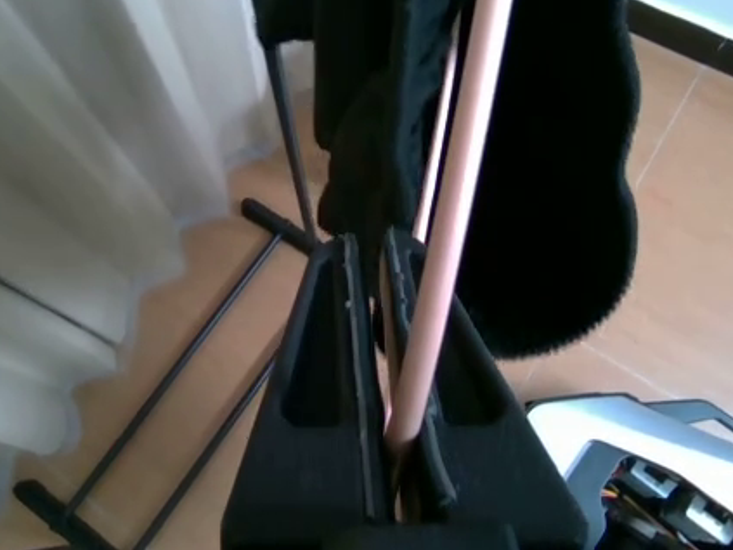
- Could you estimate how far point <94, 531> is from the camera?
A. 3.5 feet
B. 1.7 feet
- A
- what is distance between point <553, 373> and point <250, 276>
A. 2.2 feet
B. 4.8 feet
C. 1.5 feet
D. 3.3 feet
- A
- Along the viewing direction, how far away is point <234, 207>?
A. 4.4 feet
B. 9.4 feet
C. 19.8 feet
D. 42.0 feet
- A
